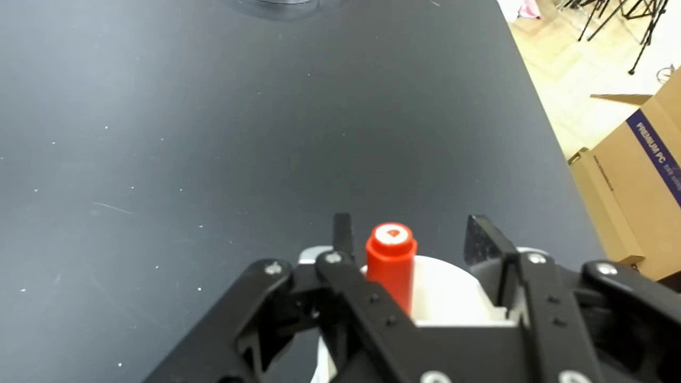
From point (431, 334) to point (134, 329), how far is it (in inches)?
7.78

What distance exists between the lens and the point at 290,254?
0.276m

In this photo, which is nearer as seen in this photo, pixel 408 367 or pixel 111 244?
pixel 408 367

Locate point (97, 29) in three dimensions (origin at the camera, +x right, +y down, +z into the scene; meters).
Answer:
(-0.224, -0.150, 0.357)

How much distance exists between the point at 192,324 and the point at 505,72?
455 mm

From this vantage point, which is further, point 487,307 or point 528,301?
point 487,307

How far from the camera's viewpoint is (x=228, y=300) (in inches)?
4.02

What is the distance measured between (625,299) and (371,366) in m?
0.075

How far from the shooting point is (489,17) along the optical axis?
22.51 inches

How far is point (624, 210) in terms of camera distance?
1300mm

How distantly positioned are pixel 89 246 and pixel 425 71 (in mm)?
372

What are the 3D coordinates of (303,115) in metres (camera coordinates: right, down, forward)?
(-0.036, -0.072, 0.360)

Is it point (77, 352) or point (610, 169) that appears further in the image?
point (610, 169)

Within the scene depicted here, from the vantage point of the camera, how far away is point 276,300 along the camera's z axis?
107 mm

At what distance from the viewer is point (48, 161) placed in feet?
0.886

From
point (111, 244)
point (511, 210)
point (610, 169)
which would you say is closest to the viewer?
point (111, 244)

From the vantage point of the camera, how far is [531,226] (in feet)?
1.139

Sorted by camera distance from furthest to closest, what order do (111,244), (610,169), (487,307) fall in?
(610,169), (111,244), (487,307)

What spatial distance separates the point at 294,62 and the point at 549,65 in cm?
216.3

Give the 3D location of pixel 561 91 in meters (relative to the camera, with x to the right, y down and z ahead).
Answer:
(1.112, -0.521, 1.989)

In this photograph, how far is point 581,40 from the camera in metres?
2.408

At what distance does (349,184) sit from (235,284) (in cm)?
22.1

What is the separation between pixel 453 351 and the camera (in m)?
0.087
